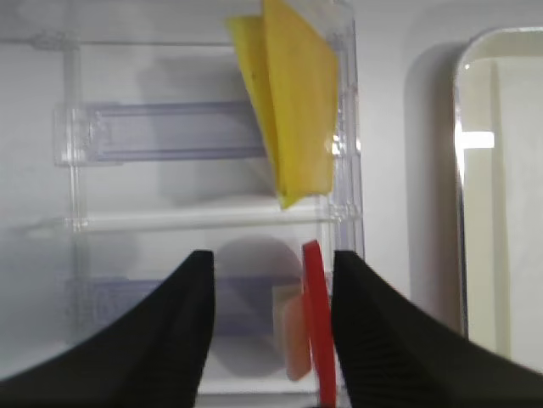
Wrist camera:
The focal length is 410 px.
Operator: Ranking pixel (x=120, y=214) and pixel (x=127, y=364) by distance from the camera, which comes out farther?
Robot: Pixel (x=120, y=214).
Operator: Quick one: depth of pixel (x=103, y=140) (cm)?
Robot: 26.6cm.
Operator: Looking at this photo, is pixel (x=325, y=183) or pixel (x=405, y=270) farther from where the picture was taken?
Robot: Pixel (x=405, y=270).
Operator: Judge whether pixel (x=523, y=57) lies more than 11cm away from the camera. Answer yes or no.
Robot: Yes.
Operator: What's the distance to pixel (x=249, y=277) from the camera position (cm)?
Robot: 26.2cm.
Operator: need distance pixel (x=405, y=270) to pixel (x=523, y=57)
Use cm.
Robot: 14.7cm.
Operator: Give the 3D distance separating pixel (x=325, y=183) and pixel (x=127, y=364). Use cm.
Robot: 15.3cm.
